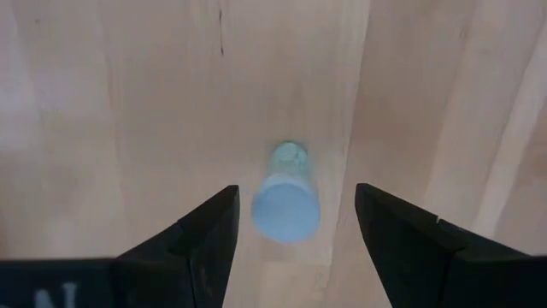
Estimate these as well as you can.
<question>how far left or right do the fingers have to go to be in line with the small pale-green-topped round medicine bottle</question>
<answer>0.2 inches to the left</answer>
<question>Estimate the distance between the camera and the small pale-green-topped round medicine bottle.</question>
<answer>4.1 inches</answer>
